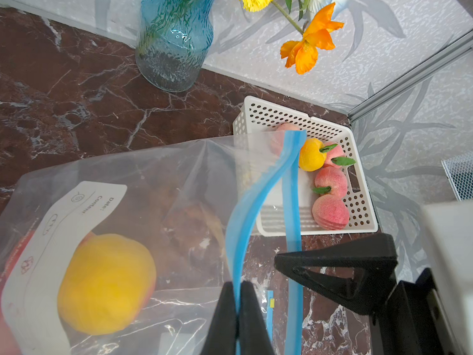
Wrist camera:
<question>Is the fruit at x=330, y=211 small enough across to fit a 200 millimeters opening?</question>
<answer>yes</answer>
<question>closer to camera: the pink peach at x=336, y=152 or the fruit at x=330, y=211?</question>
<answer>The fruit, by the look of it.</answer>
